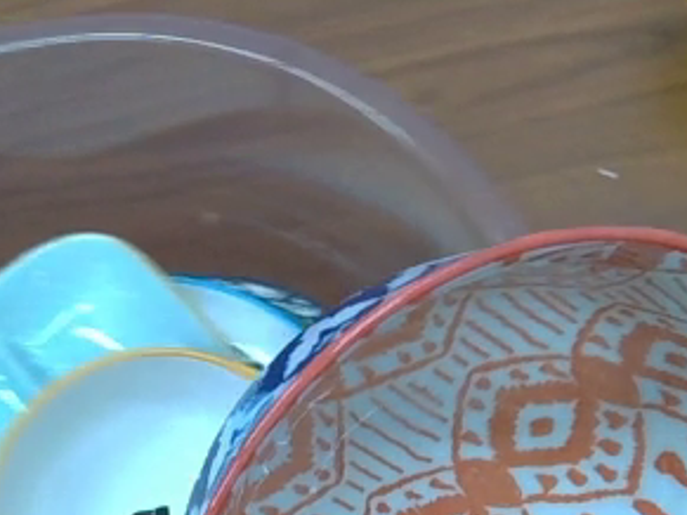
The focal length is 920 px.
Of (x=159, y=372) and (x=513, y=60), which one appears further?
(x=513, y=60)

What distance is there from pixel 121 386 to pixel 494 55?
29.3 cm

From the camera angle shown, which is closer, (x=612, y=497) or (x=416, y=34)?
(x=612, y=497)

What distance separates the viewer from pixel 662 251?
0.478 feet

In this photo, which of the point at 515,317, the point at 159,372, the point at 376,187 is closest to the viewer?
the point at 515,317

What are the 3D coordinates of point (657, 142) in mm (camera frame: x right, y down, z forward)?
(147, -52, 466)

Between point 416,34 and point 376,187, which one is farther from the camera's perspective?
point 416,34

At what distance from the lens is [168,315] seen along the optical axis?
1.191ft

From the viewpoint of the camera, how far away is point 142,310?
1.199ft

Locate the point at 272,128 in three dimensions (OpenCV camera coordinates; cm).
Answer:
(-2.5, -4.3, 32.1)

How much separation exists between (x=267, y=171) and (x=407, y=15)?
201mm

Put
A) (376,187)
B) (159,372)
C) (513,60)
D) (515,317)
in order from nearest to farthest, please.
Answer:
(515,317) < (159,372) < (376,187) < (513,60)

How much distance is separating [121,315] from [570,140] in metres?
0.236

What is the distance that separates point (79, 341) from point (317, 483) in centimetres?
23.2

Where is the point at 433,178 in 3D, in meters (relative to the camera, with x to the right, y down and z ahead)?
(0.026, -0.023, 0.285)

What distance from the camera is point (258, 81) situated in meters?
0.309

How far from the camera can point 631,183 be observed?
0.458 meters

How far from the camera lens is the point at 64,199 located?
1.210ft

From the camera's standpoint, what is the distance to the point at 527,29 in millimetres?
499

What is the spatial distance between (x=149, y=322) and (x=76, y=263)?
4.0 centimetres

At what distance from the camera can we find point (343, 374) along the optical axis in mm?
161

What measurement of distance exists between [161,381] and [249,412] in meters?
0.168

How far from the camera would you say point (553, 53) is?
1.613 ft
